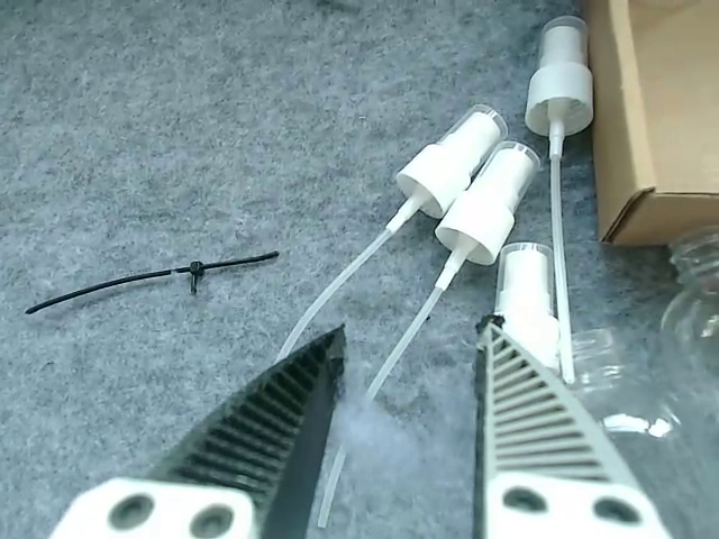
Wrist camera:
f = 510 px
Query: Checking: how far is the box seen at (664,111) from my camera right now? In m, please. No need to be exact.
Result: 0.19 meters.
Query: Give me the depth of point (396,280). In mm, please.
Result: 189 millimeters.
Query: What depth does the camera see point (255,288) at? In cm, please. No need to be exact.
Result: 20 centimeters.
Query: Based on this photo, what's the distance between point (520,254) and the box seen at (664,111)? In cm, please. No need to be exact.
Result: 8 centimeters.
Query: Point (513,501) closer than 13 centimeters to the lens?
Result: Yes.
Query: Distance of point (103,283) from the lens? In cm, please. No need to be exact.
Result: 21 centimeters.
